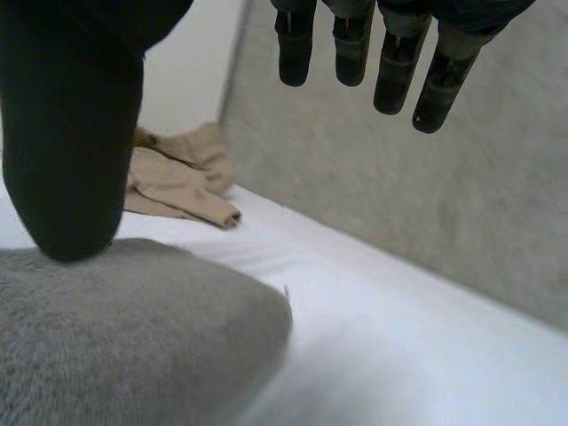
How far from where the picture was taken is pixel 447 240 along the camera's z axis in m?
0.60

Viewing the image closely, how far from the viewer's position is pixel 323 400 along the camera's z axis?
0.24m

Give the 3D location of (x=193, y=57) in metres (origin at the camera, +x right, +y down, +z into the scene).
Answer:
(-0.204, -0.359, 0.818)

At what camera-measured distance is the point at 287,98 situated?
2.595 feet

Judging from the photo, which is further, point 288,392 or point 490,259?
point 490,259

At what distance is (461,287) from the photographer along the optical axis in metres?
0.58

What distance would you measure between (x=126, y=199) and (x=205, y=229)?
13.2cm

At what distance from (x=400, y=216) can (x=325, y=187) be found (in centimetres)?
17.0

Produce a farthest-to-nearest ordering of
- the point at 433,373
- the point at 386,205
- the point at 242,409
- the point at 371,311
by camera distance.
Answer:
the point at 386,205 → the point at 371,311 → the point at 433,373 → the point at 242,409

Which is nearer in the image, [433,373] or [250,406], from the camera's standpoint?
[250,406]

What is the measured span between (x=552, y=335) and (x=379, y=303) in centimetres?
27.7

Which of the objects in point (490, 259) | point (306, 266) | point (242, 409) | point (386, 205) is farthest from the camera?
point (386, 205)

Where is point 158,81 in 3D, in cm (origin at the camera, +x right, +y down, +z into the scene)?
(-27.8, -29.3, 79.0)

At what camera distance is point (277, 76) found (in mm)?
807

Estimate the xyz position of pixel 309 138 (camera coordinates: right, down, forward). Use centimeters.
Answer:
(6.1, -15.6, 76.0)

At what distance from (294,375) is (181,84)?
746 millimetres

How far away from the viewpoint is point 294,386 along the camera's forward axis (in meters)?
0.25

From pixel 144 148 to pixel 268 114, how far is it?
307 mm

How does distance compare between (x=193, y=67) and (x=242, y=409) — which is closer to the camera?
(x=242, y=409)

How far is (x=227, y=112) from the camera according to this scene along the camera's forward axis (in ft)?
2.98

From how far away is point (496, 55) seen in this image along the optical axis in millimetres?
544

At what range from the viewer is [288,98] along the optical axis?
2.589ft

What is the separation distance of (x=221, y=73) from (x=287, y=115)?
223mm
